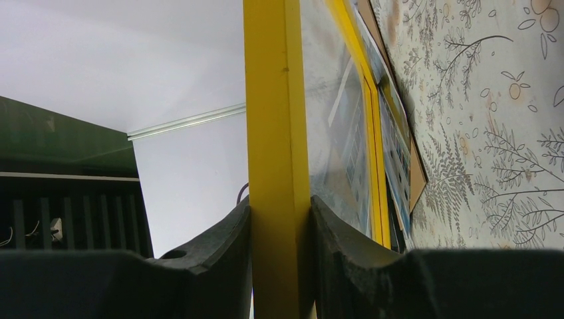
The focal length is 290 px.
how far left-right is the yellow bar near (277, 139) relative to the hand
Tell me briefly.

Probably 0.2cm to the left.

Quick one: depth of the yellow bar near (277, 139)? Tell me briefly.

The camera is 11.0cm from the yellow bar near (277, 139).

